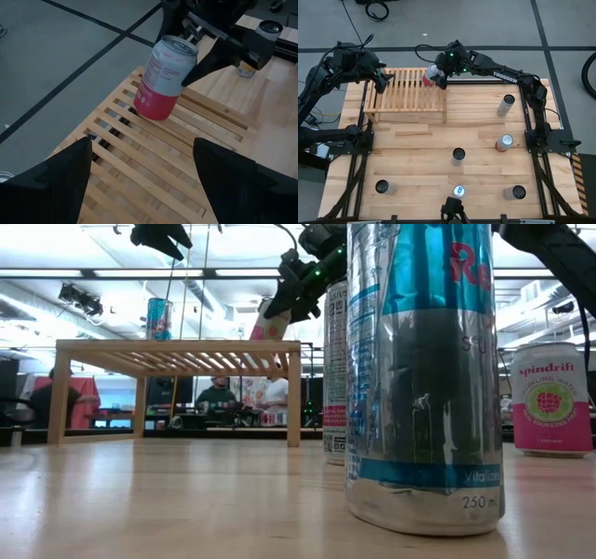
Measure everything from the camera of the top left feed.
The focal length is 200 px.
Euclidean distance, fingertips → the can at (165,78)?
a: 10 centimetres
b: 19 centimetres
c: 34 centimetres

b: 19 centimetres

